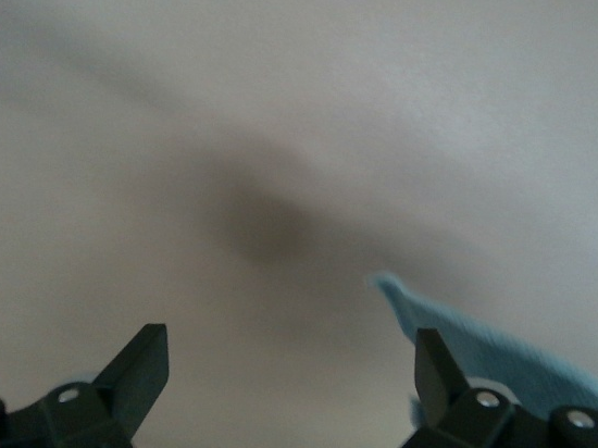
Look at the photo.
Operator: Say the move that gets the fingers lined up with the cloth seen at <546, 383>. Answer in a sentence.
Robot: Go 10.8 cm to the right and 2.1 cm down.
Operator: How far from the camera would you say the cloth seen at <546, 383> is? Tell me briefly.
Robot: Estimated at 17.9 cm.
